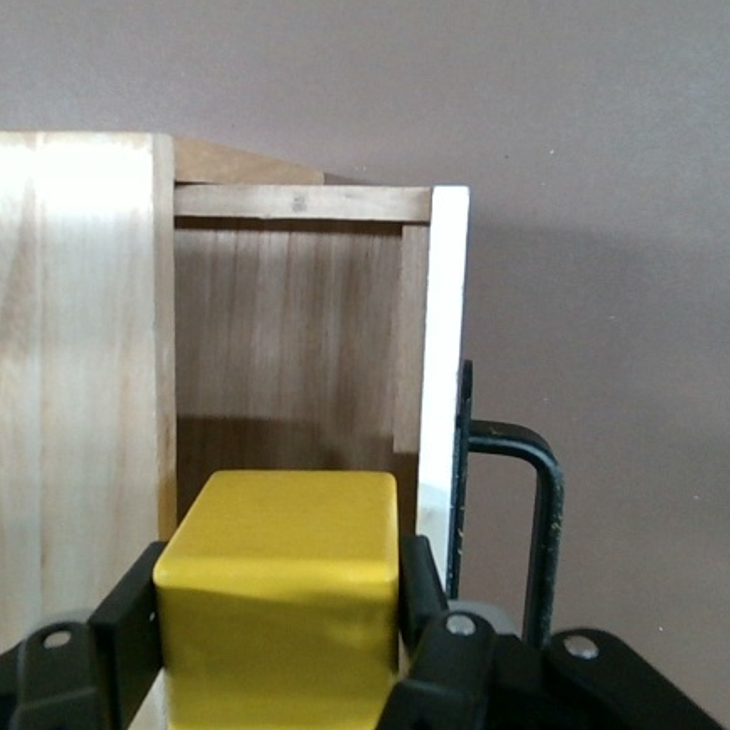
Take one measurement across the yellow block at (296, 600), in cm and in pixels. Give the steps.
True span ~ 4.7 cm
Endpoints: (158, 600), (396, 600)
Span in the image = 396 - 158 = 238 px
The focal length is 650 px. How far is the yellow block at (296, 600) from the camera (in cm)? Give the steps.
Depth = focal length * true span / span in the image = 650 * 4.7 / 238 = 12.8 cm
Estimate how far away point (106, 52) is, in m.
0.364
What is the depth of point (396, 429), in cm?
18.2
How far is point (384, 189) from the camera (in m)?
0.176
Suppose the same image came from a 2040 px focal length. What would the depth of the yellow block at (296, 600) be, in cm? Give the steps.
Depth = focal length * true span / span in the image = 2040 * 4.7 / 238 = 40.3 cm
